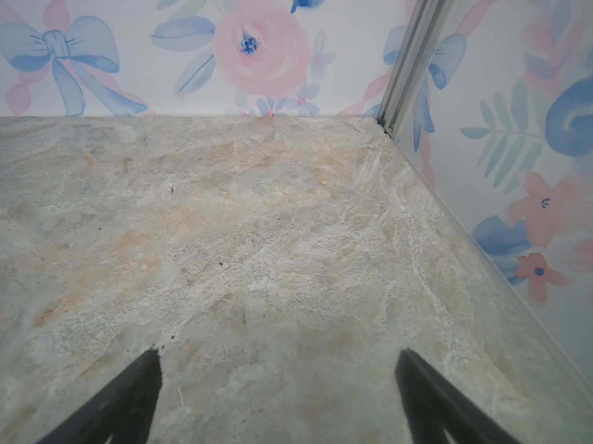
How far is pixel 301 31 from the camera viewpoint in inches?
13.89

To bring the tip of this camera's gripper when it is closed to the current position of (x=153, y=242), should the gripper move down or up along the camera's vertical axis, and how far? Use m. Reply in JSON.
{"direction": "up", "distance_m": 0.033}

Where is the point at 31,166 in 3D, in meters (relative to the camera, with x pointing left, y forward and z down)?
(0.306, 0.270, -0.060)

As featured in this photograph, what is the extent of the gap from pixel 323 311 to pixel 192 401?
0.346 ft

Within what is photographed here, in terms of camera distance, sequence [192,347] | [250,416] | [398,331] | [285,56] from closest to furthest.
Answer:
[250,416] → [192,347] → [398,331] → [285,56]

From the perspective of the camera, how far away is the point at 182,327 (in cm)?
18.0

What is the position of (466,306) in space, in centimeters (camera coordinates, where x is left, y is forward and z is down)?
(-14.1, 21.7, 6.7)

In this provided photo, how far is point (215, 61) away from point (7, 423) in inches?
15.50

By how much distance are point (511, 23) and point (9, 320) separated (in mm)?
516

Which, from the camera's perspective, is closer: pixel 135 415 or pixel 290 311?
pixel 135 415

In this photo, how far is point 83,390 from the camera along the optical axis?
0.15 metres

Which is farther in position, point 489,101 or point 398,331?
point 489,101

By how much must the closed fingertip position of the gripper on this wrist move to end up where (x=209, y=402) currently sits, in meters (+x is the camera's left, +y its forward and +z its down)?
(0.049, 0.060, 0.057)

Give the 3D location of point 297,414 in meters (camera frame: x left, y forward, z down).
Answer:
(0.000, 0.156, 0.113)

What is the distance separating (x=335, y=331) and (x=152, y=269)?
0.520ft

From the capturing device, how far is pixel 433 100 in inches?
14.92

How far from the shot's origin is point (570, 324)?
0.798 ft

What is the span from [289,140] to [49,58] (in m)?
0.33

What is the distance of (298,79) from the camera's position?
0.39 meters

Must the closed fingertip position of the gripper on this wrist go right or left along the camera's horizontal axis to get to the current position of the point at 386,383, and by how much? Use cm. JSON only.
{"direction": "right", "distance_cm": 6.6}

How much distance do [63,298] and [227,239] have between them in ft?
0.43

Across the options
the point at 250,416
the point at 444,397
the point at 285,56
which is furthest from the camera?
the point at 285,56

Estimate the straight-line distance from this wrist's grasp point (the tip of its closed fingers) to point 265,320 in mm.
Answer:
100

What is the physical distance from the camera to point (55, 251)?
8.13 inches

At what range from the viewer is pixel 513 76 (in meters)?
0.28

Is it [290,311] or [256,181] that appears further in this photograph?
[256,181]

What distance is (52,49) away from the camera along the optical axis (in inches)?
11.79
